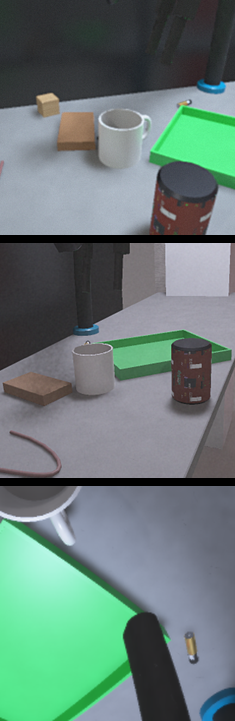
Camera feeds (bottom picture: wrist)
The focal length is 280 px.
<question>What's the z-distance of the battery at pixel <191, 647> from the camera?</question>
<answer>around 0.38 metres</answer>
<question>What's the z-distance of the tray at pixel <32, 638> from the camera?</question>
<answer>around 0.34 metres</answer>
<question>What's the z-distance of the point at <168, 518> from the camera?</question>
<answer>around 0.30 metres</answer>
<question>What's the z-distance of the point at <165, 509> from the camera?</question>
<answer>around 0.29 metres</answer>
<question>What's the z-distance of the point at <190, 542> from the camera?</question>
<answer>around 0.32 metres</answer>
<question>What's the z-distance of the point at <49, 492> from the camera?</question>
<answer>around 0.26 metres</answer>
